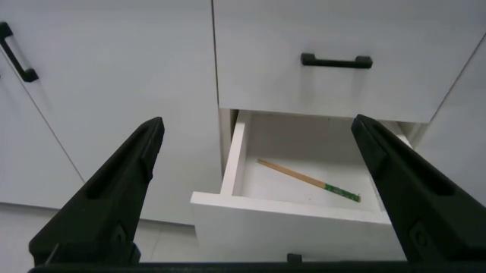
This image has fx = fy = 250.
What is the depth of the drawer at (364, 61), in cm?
36.8
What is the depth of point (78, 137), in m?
0.54
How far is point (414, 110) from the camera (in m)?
0.42
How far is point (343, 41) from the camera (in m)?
0.36
